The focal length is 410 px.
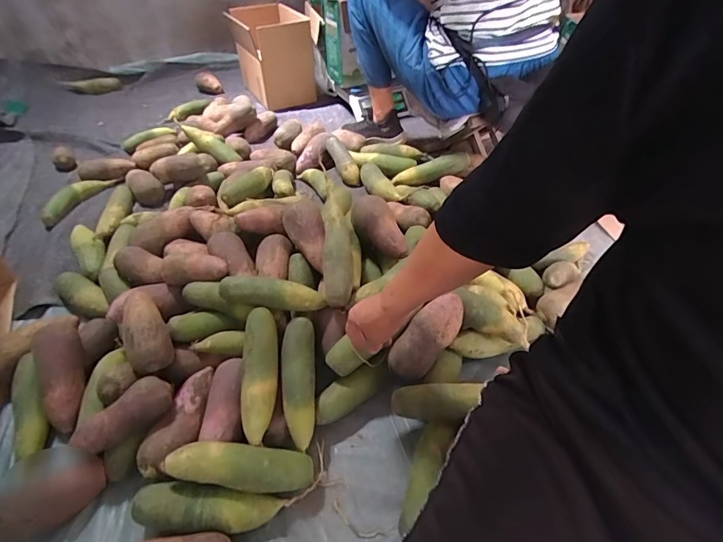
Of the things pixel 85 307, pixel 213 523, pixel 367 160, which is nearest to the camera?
pixel 213 523

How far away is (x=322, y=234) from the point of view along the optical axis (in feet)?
2.58

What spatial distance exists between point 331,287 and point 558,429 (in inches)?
18.16

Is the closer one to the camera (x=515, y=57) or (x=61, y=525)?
(x=61, y=525)

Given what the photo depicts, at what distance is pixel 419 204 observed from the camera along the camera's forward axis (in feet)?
3.40

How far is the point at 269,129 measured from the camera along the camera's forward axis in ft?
4.93

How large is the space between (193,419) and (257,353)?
0.483 feet

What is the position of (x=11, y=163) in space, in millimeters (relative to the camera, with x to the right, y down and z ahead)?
(-1175, -361, 1374)

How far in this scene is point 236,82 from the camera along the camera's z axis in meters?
2.06

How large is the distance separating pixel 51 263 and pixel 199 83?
1159 mm

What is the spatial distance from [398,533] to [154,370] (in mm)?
448

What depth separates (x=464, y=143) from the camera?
4.122ft

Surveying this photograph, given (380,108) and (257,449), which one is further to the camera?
(380,108)

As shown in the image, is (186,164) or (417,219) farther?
(186,164)

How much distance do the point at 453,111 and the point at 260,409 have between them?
0.85m

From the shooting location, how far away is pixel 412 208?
1.02 meters

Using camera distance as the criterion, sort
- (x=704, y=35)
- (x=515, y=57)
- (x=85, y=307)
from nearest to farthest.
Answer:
(x=704, y=35)
(x=85, y=307)
(x=515, y=57)

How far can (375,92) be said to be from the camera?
1302mm

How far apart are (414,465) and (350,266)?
0.34 meters

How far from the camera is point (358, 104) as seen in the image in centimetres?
149.9

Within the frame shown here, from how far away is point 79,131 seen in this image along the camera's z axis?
4.984ft

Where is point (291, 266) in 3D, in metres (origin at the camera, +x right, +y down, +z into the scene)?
(-0.135, -0.008, 0.789)

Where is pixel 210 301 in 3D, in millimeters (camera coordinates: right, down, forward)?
(-280, 56, 757)
